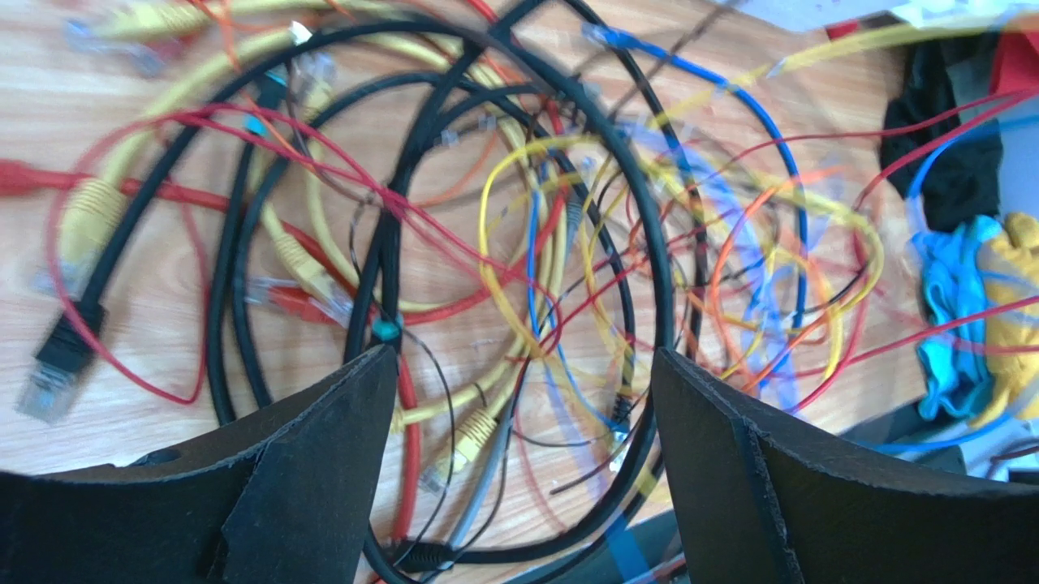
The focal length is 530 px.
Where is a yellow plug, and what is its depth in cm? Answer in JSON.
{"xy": [474, 432], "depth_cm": 24.7}
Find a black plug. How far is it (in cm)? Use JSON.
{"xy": [62, 354], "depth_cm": 17.8}
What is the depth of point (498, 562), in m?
0.253
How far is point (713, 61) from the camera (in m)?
0.398
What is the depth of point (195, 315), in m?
0.205
